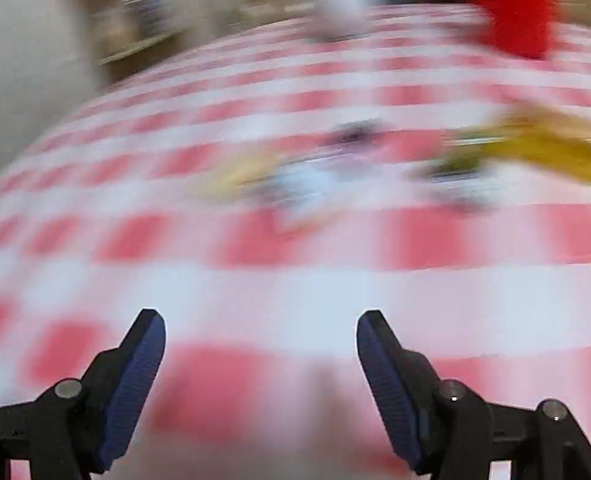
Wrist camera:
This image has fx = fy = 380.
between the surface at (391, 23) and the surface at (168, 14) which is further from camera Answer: The surface at (168, 14)
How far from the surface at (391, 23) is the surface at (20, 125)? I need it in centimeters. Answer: 97.1 cm
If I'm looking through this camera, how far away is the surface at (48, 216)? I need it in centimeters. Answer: 29.8 cm
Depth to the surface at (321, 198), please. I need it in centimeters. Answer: 25.5 cm
